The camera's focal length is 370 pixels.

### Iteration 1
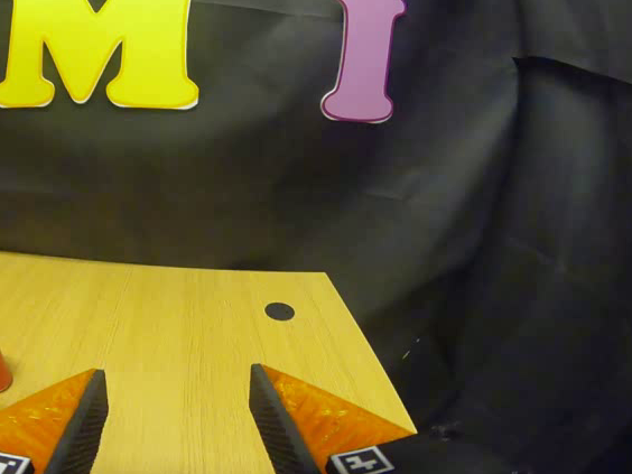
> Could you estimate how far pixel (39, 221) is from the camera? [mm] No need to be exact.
Roughly 516 millimeters.
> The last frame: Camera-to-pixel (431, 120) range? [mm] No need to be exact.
Roughly 673 millimeters.

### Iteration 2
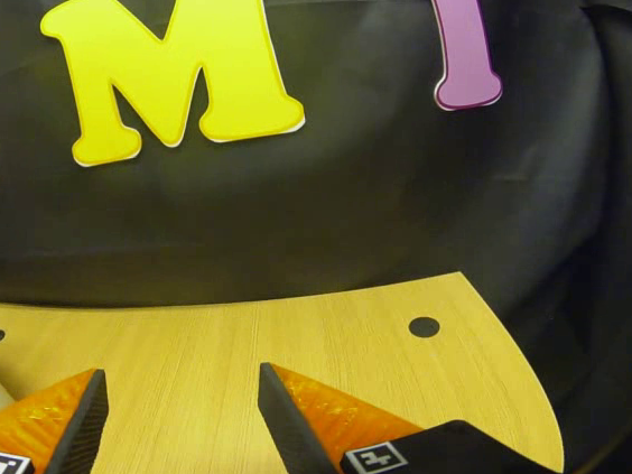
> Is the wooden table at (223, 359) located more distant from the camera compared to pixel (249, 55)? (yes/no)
Yes.
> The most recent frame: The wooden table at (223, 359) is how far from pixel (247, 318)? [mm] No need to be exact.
Roughly 112 millimeters.
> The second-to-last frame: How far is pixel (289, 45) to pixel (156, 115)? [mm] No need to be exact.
Roughly 258 millimeters.
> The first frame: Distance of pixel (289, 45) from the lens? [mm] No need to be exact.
Roughly 510 millimeters.
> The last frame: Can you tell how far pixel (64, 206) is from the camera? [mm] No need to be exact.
Roughly 482 millimeters.
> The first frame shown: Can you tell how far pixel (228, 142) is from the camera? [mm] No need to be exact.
Roughly 557 millimeters.
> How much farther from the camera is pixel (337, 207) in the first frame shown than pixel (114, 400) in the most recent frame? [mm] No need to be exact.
278 millimeters.
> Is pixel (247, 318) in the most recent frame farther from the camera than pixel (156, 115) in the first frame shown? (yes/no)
Yes.
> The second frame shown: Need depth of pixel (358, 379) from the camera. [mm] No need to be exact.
Roughly 502 millimeters.
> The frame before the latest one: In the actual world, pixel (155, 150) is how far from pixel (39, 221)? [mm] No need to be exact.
Roughly 278 millimeters.
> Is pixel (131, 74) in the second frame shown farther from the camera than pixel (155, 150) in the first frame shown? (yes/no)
No.
